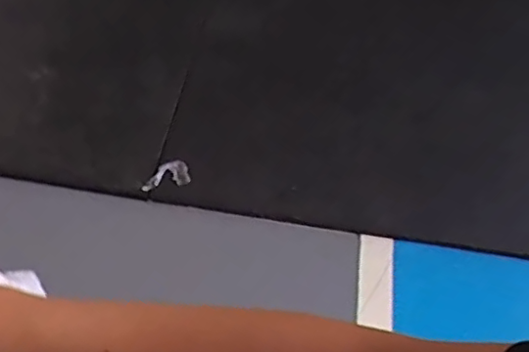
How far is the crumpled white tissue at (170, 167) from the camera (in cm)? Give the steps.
Edges: (140, 188), (190, 177)
Real size ≈ 11.5 cm
Size in pixels = √((190 − 140)² + (188 − 177)²) = 51 px
Focal length ≈ 610 px
Depth = focal length × real size / size in pixels = 610 × 11.5 / 51 = 137.5 cm
